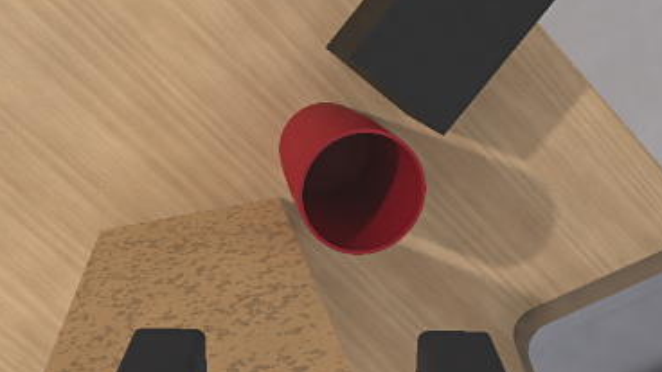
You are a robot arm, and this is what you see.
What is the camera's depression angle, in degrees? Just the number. 71
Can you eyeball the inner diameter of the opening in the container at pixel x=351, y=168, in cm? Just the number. 3.9
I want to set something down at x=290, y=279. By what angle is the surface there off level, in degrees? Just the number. 90
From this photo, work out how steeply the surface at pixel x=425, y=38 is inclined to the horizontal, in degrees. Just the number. 0
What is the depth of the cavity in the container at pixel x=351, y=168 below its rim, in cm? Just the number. 6.5
